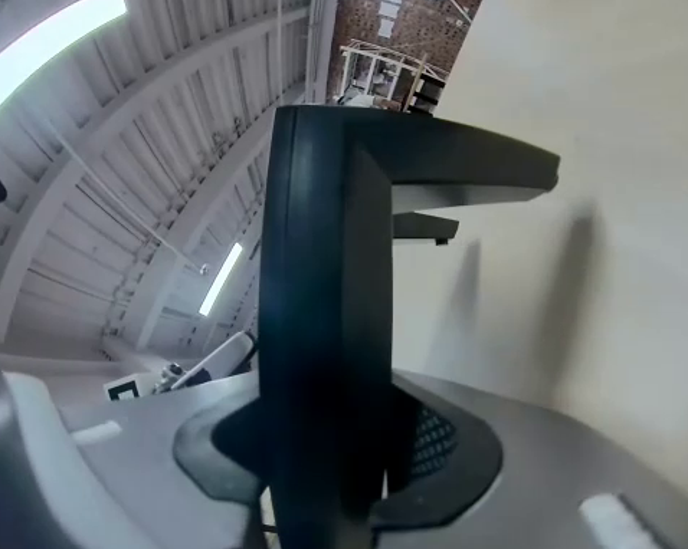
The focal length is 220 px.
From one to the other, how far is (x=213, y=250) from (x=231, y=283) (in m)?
0.896

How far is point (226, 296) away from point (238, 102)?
345.0 centimetres

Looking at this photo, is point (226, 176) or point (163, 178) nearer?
point (163, 178)

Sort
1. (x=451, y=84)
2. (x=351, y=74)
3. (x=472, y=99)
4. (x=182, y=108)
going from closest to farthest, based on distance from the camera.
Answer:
(x=472, y=99)
(x=451, y=84)
(x=182, y=108)
(x=351, y=74)

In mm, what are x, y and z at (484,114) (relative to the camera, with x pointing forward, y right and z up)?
(213, 187, 209)

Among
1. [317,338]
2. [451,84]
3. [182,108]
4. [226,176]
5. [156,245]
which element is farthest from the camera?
[226,176]

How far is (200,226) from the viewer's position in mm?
2345

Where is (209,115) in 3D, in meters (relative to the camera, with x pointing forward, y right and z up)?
(1.991, -1.656, 1.932)

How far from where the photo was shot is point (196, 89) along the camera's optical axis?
1.595m

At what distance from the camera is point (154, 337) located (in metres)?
2.472

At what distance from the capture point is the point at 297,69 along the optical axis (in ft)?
10.359

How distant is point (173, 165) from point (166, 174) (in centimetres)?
13.8

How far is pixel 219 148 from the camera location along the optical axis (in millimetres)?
2488

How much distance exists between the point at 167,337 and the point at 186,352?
2.213ft

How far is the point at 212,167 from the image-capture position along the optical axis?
253.2cm

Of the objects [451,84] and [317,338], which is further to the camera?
[451,84]

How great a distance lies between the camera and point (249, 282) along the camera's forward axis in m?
5.142

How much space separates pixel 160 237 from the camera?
169.4 cm

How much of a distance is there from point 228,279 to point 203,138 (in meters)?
2.776

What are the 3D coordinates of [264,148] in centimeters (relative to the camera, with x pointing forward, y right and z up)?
(361.3, -153.8, 241.0)

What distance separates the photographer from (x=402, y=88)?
2.987 meters

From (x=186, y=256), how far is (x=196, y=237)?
0.877ft
